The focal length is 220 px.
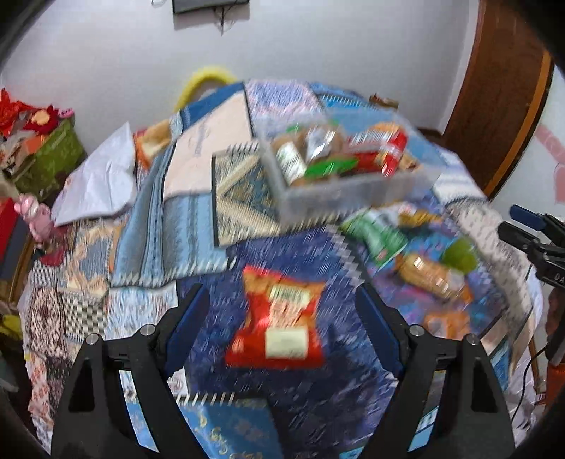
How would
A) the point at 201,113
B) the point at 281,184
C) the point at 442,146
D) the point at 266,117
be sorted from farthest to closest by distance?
the point at 442,146, the point at 201,113, the point at 266,117, the point at 281,184

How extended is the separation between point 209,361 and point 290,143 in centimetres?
28.9

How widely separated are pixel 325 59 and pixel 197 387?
5.104 feet

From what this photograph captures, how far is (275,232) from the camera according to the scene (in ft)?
0.906

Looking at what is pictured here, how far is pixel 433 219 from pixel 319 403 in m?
0.249

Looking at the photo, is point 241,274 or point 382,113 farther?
point 382,113

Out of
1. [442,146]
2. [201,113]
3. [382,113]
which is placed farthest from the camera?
[442,146]

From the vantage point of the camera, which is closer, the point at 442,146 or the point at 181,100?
the point at 181,100

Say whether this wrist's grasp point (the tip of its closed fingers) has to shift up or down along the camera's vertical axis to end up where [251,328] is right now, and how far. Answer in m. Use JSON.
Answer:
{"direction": "down", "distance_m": 0.051}

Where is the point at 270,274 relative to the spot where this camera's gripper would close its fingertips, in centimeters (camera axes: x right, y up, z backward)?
(-1.3, -1.4, -9.2)

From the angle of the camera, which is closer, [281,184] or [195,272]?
[281,184]

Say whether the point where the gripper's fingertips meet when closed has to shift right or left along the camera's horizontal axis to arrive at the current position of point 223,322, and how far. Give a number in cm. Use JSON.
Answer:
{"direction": "left", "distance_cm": 6.0}

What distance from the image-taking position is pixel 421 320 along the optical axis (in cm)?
18.2

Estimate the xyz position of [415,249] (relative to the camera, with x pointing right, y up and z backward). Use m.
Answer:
(0.172, -0.028, -0.245)

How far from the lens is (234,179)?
34.0cm

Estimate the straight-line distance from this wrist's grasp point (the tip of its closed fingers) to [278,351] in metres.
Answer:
0.073

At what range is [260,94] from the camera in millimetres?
445

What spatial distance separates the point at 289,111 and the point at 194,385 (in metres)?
0.505

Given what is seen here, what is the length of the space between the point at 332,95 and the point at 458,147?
1892mm

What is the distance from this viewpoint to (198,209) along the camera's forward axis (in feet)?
0.986

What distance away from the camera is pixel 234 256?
10.08 inches

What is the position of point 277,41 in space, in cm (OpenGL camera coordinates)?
(-3.1, 107.6, -91.2)

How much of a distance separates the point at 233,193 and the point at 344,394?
0.298m

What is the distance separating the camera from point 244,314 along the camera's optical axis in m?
0.207

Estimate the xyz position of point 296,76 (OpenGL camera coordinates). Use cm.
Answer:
(8.7, 95.5, -112.7)

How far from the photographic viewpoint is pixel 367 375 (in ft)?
0.510

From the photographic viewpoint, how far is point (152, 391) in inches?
1.59
